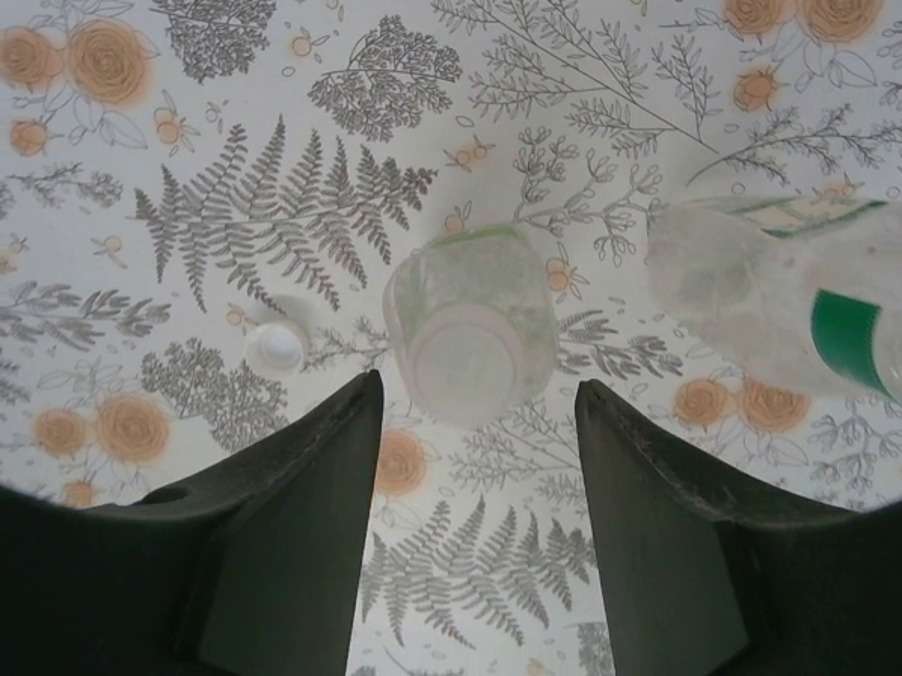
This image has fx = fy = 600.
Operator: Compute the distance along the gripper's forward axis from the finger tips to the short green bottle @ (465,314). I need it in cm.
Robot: roughly 1.9 cm
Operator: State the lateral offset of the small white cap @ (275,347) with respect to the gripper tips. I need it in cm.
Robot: 11.2 cm left
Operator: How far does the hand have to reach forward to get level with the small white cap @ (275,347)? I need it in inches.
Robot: roughly 4.3 in
